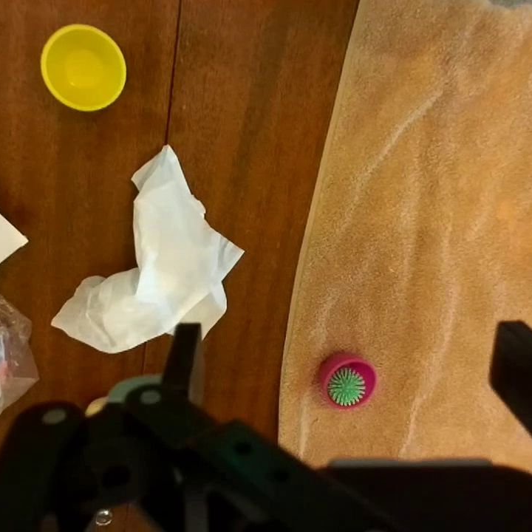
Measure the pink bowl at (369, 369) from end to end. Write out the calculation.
True span: about 6.2 cm
Edges: (317, 380), (376, 380)
Span in pixels = 376 - 317 = 59 px
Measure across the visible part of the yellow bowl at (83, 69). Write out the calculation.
True span: about 6.1 cm
Edges: (41, 67), (125, 67)
Span in pixels = 125 - 41 = 84 px
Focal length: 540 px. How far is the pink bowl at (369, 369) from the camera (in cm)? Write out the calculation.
Distance from the camera = focal length * true span / span in pixels = 540 * 6.2 / 59 = 56.7 cm
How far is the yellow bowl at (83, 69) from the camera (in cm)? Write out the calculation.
Distance from the camera = focal length * true span / span in pixels = 540 * 6.1 / 84 = 39.2 cm
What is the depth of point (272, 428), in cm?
59.8
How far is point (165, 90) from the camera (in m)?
0.454
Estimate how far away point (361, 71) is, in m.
0.484
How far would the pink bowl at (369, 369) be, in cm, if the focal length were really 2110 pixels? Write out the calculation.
Distance from the camera = focal length * true span / span in pixels = 2110 * 6.2 / 59 = 221.7 cm
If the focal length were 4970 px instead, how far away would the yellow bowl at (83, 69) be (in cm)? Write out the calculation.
Distance from the camera = focal length * true span / span in pixels = 4970 * 6.1 / 84 = 360.9 cm
